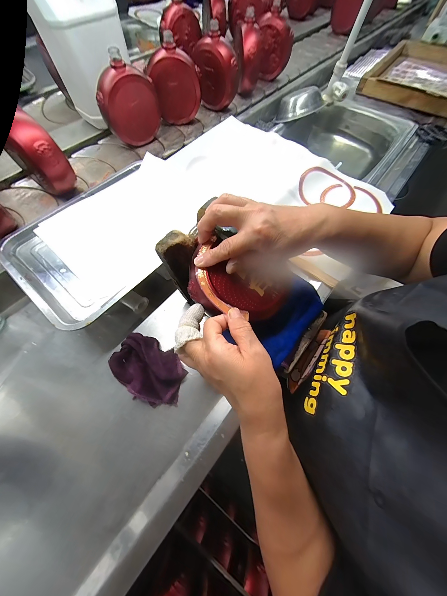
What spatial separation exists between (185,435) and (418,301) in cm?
32.8

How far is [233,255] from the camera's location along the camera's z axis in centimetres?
22.4

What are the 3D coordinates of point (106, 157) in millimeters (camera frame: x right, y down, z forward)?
(-301, -361, 508)

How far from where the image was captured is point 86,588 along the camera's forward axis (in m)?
0.22

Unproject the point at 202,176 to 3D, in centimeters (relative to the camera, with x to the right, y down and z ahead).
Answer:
(-5.8, -33.8, 55.2)

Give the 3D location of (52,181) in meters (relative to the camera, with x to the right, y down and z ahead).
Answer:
(-0.339, -0.231, 0.392)

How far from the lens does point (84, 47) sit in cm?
39.2

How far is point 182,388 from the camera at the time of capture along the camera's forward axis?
0.31 metres

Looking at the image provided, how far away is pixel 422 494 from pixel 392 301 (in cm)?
17.4

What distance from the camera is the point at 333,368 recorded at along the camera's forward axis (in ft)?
0.75

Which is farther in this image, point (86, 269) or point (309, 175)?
point (309, 175)

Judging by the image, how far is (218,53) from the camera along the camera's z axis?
0.52 metres

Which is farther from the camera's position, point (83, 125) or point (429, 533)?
point (83, 125)

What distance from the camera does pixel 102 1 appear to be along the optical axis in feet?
1.31

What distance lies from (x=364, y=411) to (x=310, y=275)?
259 millimetres

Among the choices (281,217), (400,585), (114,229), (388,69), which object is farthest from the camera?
(388,69)

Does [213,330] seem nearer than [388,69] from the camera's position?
Yes

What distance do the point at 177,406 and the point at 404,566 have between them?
250 millimetres

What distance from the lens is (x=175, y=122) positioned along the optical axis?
571 millimetres

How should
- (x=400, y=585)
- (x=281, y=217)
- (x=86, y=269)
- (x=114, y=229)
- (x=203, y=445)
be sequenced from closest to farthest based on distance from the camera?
(x=400, y=585)
(x=281, y=217)
(x=203, y=445)
(x=86, y=269)
(x=114, y=229)

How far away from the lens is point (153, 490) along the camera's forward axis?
0.25 metres

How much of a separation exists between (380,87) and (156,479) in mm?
1274

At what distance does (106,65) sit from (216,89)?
0.29 metres
